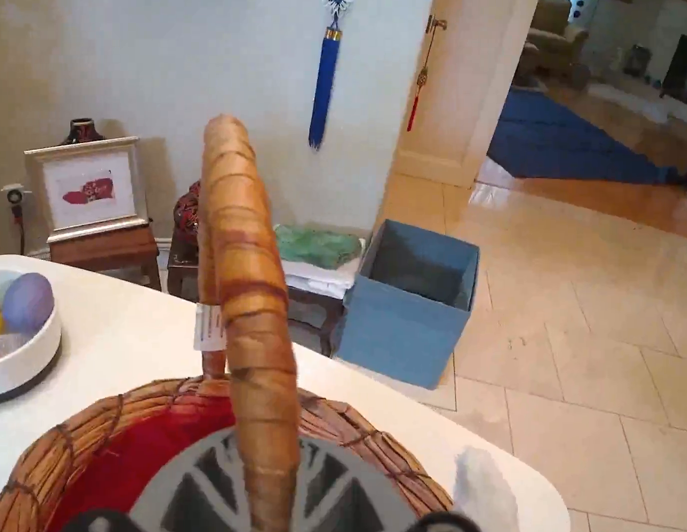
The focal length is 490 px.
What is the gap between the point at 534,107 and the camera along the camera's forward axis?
4533 millimetres

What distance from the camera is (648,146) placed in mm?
4222

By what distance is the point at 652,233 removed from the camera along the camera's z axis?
2883 millimetres

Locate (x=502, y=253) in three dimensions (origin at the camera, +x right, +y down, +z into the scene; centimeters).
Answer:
(74.5, -6.5, 234.1)

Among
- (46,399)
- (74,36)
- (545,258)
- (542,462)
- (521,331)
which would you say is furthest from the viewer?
(545,258)

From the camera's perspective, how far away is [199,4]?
1256 mm

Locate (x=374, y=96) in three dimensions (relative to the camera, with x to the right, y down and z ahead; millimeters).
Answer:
(92, -482, 1402)

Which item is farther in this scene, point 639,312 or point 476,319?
point 639,312

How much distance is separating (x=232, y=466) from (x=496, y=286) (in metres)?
2.104

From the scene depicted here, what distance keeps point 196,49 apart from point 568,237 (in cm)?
207.7

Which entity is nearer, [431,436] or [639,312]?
[431,436]

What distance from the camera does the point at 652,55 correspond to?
510.3 centimetres

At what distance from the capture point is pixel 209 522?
0.082m

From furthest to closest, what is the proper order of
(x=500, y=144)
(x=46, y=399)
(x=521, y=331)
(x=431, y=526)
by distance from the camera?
(x=500, y=144), (x=521, y=331), (x=46, y=399), (x=431, y=526)

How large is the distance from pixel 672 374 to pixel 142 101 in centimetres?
210.6

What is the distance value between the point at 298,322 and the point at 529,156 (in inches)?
100.15

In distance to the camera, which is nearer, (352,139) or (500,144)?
(352,139)

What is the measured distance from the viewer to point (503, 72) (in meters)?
2.558

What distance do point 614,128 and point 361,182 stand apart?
3.968 metres

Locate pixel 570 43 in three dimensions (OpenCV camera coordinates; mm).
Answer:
(2474, -2409, 5297)

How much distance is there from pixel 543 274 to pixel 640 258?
0.738 m

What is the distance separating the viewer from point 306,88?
140.3 centimetres

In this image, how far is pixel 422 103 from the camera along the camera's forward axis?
269.0 cm
